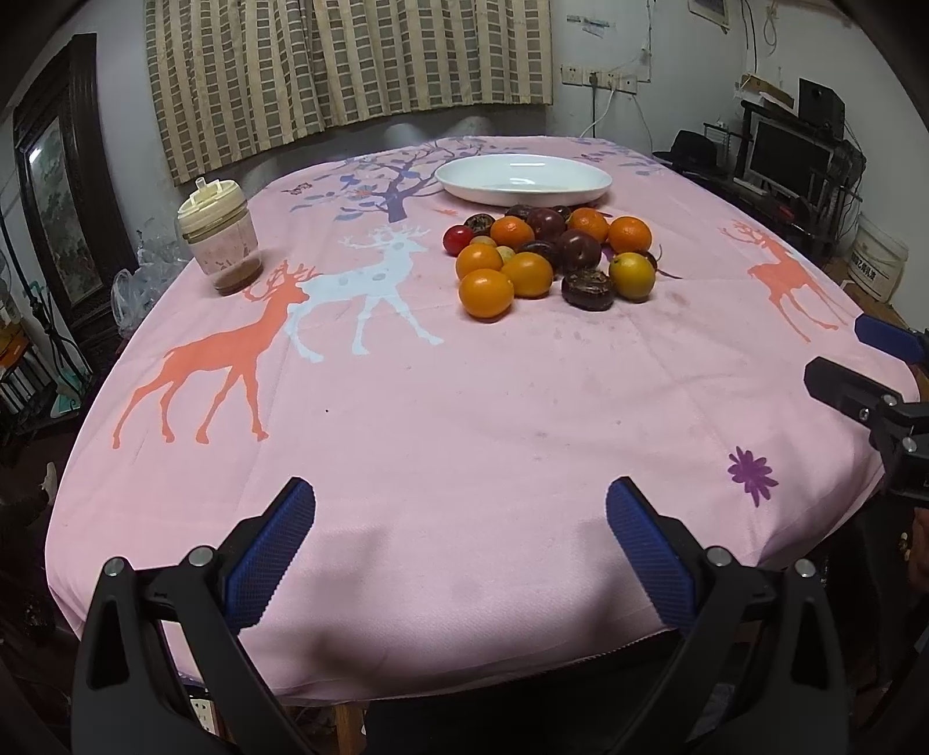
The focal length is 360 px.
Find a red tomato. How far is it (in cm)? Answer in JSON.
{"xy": [456, 237], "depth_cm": 31.8}
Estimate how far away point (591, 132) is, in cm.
109.9
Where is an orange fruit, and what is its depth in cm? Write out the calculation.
Pixel: (485, 292)
Edges: (458, 294), (514, 294)
Span in pixels = 514 - 458 = 56 px
Real span: about 3.9 cm
Distance from the camera = focal length * real span / span in pixels = 360 * 3.9 / 56 = 25.1 cm
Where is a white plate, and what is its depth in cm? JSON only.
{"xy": [488, 179], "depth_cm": 50.1}
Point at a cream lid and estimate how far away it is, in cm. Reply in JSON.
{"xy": [214, 200], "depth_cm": 26.8}
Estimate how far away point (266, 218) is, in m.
0.493
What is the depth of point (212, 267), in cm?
30.8
